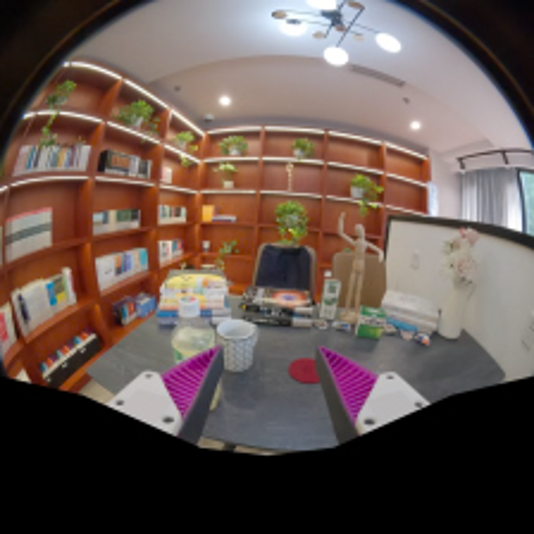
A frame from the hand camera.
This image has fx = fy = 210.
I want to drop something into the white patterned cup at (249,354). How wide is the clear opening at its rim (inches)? 2.7 in.
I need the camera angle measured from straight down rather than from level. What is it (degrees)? 76°.
